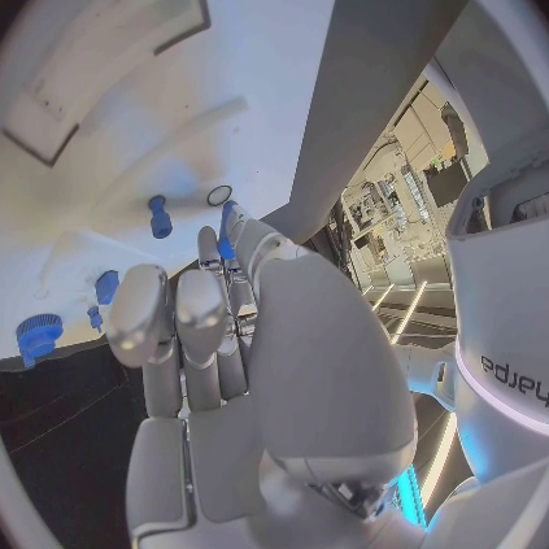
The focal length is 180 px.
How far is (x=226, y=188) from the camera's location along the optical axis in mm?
141

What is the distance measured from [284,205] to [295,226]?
146mm

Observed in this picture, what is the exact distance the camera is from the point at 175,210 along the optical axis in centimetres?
12.2

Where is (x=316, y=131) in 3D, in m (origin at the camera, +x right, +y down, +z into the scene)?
(0.037, -0.106, 0.140)

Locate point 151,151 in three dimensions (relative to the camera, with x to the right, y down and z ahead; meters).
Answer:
(-0.064, -0.053, 0.071)

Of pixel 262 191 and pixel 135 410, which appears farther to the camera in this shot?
pixel 135 410

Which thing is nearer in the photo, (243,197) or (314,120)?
(314,120)

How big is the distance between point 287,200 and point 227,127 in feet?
0.536

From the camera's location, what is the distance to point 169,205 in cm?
11.2

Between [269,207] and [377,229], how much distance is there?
3398mm

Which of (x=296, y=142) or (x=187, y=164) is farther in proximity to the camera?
(x=296, y=142)

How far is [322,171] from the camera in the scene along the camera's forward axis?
224mm

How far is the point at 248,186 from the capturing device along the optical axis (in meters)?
0.159

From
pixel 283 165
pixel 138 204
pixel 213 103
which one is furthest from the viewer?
pixel 283 165

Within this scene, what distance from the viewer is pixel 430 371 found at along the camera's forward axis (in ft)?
0.945

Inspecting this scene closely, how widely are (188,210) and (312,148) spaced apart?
12.9 cm

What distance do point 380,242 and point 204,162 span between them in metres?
3.572

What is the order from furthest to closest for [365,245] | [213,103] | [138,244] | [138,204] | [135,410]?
[365,245] → [135,410] → [138,244] → [138,204] → [213,103]

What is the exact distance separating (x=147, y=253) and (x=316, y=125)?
0.590 ft

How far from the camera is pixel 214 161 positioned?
0.353 feet

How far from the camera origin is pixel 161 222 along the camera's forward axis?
9.4 centimetres

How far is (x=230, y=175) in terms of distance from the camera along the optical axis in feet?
0.426

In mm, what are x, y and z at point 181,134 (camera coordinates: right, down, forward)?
(-50, -60, 75)
